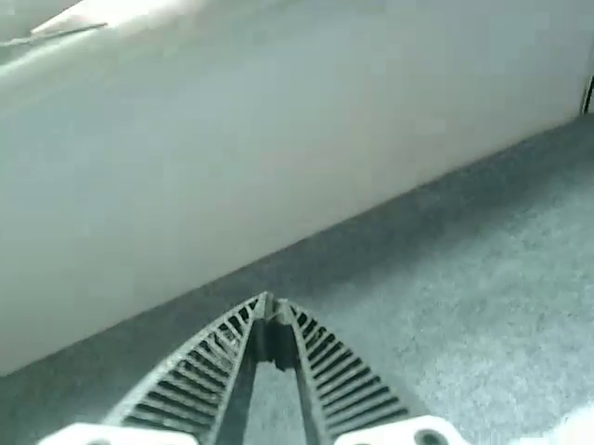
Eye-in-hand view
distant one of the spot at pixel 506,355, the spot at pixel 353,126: the spot at pixel 353,126
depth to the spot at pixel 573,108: 49 cm
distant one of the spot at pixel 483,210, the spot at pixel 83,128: the spot at pixel 483,210
